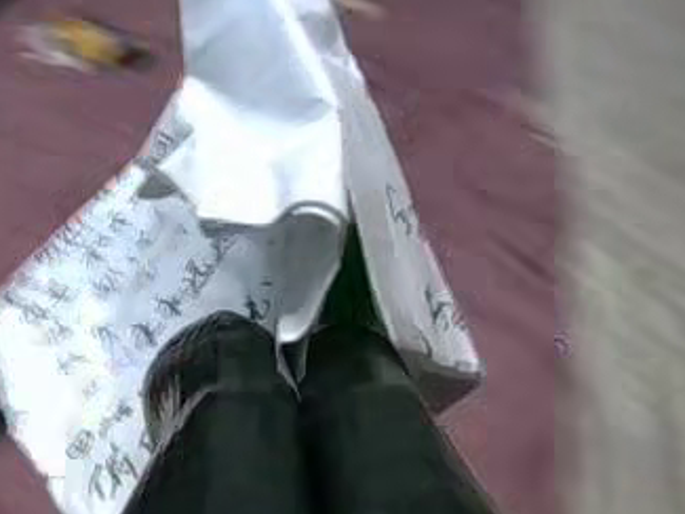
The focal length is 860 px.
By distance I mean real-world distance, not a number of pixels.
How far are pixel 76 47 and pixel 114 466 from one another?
2.712 feet

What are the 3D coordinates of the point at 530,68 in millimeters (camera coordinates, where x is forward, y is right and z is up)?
(1044, 211, 215)

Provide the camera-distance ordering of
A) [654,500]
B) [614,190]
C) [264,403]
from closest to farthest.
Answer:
[264,403] → [654,500] → [614,190]

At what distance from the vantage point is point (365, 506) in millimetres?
63

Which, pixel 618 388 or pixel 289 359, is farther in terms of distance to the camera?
pixel 618 388

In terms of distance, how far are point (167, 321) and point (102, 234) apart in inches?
0.94

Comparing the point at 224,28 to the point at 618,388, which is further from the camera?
the point at 618,388

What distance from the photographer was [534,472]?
505 mm

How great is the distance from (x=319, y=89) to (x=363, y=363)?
3.6 centimetres

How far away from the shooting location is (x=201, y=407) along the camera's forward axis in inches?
2.74

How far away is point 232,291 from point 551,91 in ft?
3.076

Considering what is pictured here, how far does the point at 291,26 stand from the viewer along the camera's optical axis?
10.4 centimetres

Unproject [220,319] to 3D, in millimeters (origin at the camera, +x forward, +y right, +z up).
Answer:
(97, -14, -7)

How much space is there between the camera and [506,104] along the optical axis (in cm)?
91.2

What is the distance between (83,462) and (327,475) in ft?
0.245

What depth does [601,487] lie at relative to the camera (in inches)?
22.01

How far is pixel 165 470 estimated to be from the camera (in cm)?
6.5

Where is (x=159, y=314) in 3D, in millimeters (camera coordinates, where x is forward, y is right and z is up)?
(133, -29, -9)

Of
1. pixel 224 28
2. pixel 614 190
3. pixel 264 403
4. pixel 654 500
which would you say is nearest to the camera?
pixel 264 403

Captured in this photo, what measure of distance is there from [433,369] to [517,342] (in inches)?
20.23

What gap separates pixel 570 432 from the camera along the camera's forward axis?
593 mm

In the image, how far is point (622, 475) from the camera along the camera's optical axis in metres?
0.571

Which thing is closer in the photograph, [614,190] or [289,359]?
[289,359]
